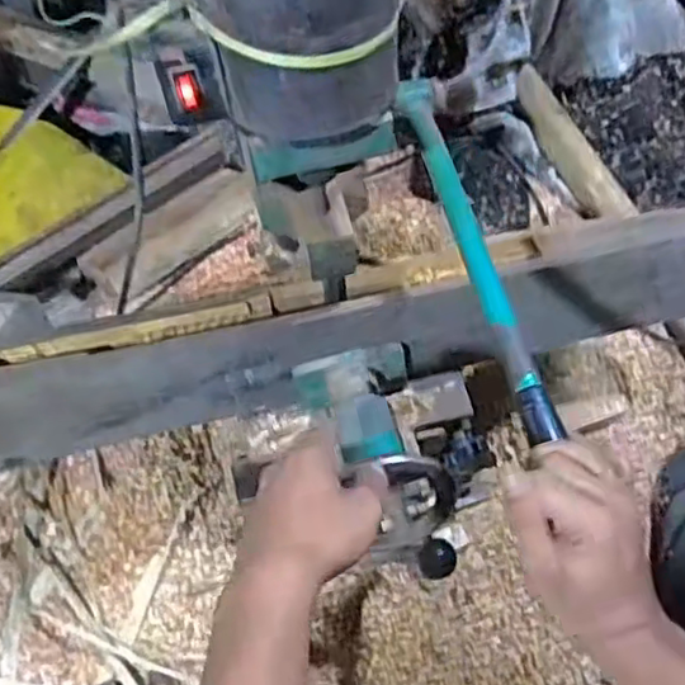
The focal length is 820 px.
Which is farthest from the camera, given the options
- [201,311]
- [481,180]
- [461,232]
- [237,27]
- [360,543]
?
[481,180]

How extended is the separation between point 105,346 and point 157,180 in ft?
1.489

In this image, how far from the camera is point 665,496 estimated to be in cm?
88.5

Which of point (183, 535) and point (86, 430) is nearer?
point (86, 430)

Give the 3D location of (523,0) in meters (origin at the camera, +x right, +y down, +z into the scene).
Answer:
(0.239, -0.450, 1.089)

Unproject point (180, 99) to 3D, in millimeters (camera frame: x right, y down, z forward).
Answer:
(-101, -151, 521)

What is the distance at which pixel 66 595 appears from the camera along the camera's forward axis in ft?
2.843

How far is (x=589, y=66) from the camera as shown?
45.76 inches

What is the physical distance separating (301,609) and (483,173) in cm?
84.3

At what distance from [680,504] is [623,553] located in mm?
443

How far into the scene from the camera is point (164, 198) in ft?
3.670

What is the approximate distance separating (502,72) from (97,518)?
29.66 inches

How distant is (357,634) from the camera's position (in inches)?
32.12

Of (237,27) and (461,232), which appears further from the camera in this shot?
(461,232)

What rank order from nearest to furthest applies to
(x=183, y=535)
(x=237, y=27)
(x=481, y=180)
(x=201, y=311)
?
(x=237, y=27)
(x=201, y=311)
(x=183, y=535)
(x=481, y=180)

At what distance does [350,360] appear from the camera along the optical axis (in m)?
0.757

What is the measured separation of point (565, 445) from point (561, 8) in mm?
784

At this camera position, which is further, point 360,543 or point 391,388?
point 391,388

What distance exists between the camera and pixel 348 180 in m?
0.686

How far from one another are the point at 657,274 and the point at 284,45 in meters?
0.449

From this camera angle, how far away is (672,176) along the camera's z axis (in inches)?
44.56

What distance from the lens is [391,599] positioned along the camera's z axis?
831 millimetres

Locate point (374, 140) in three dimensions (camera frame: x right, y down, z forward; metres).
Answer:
(0.022, -0.135, 0.554)
